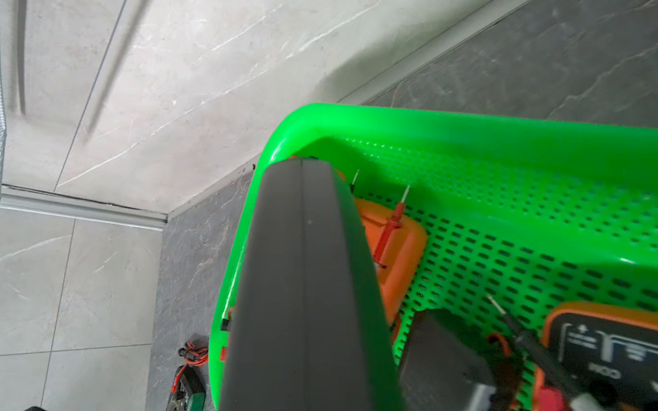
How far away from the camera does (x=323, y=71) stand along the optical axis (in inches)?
13.32

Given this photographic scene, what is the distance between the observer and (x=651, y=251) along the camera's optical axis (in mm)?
168

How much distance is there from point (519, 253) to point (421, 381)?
3.98 inches

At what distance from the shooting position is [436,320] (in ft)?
0.695

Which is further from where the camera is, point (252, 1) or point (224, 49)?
point (224, 49)

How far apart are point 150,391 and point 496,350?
70.9 cm

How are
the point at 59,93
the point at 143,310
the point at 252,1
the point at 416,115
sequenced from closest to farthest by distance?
1. the point at 416,115
2. the point at 252,1
3. the point at 59,93
4. the point at 143,310

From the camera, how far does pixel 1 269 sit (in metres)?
0.604

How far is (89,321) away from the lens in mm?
687

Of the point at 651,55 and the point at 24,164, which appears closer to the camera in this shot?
the point at 651,55

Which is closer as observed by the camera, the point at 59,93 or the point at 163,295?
the point at 59,93

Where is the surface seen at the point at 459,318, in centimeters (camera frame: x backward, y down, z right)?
(-21.9, 7.0, 8.5)

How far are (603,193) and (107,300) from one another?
0.871m

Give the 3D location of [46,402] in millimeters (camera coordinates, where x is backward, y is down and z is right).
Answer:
(-617, 365, -561)

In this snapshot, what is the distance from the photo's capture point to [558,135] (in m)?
0.134

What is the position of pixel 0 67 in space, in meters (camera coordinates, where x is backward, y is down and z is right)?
(-0.294, -0.123, -0.314)

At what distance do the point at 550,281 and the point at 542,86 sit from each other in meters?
0.124

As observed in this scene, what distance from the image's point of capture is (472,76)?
27.0 centimetres

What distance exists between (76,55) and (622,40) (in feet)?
1.473

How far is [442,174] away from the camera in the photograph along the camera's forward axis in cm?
22.1

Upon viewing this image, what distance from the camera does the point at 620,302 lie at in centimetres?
18.2

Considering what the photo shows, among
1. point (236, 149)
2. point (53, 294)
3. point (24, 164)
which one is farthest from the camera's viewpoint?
point (53, 294)

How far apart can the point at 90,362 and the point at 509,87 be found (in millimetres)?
873
